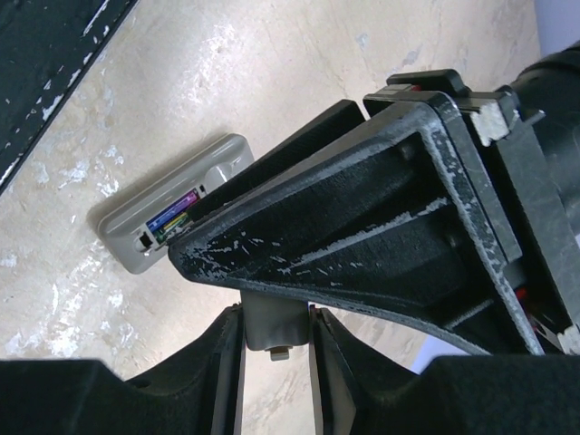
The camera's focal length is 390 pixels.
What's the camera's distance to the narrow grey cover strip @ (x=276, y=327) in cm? About 14 cm from the camera.
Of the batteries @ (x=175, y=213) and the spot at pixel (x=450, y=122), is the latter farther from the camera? no
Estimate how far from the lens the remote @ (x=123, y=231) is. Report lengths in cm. Estimated at 26 cm.
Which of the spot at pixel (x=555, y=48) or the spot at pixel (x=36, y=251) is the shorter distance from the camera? The spot at pixel (x=36, y=251), it seems.
